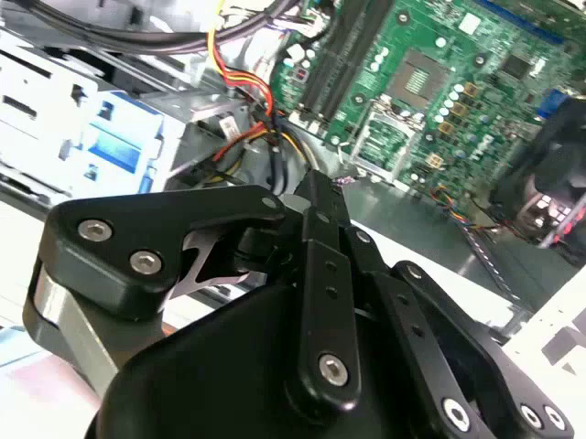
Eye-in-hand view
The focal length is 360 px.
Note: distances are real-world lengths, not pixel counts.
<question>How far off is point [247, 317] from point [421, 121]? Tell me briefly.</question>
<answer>I get 0.315 m.</answer>
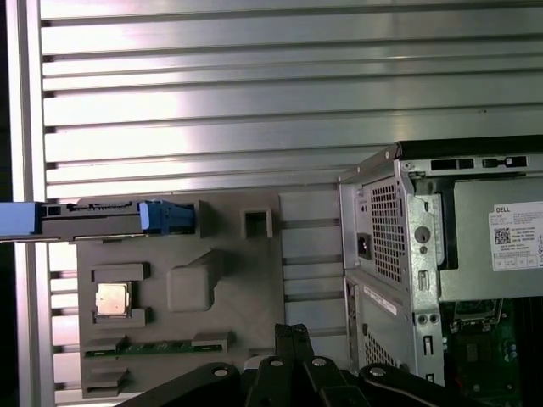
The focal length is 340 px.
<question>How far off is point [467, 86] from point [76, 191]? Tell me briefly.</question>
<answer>I get 0.452 m.</answer>
